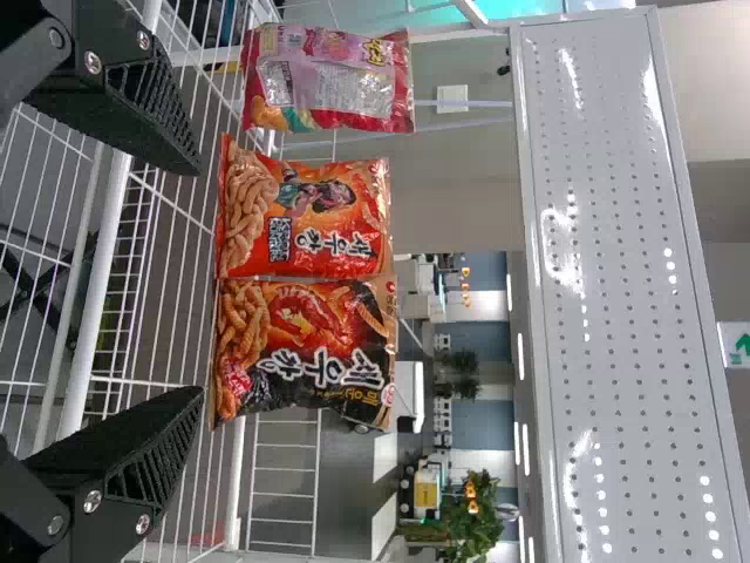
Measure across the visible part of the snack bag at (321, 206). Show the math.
Physical span ≈ 19.9 cm
Endpoints: (220, 206), (389, 206)
Span in the image = 389 - 220 = 169 px
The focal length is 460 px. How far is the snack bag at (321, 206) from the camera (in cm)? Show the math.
Distance = focal length × physical span / span in the image = 460 × 19.9 / 169 = 54.2 cm
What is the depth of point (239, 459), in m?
0.537
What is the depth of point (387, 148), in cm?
179.1
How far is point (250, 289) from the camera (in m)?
0.513
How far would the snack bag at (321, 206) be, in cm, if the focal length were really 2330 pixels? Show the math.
Distance = focal length × physical span / span in the image = 2330 × 19.9 / 169 = 274.4 cm
